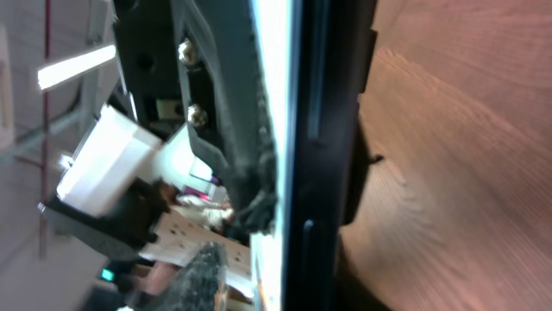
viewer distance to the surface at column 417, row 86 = 52.8 centimetres
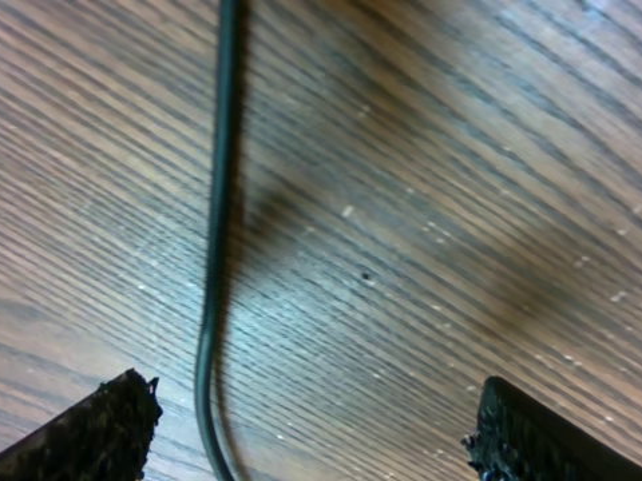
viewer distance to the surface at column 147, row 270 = 11.4 centimetres
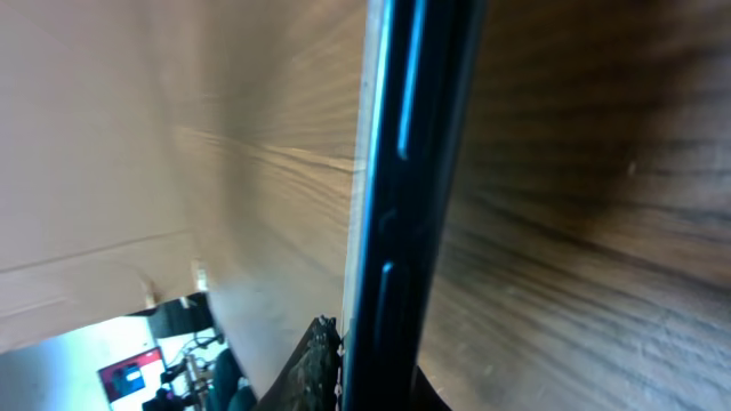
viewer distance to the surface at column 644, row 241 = 8.1 centimetres
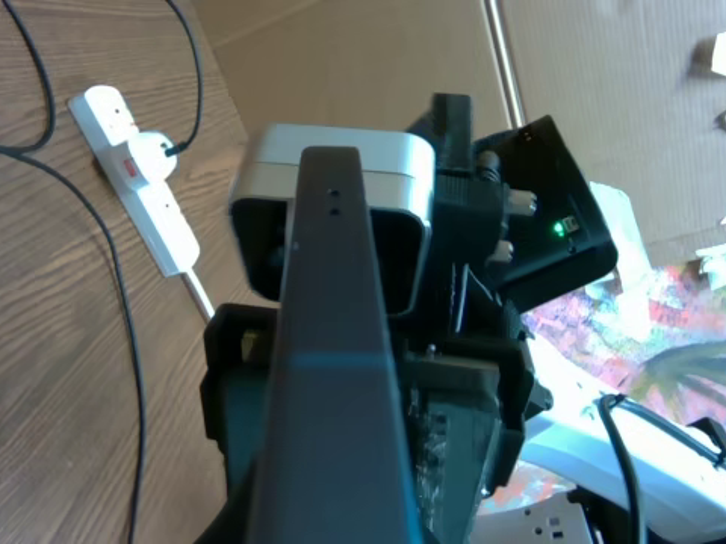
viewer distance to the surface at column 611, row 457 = 28.7 centimetres
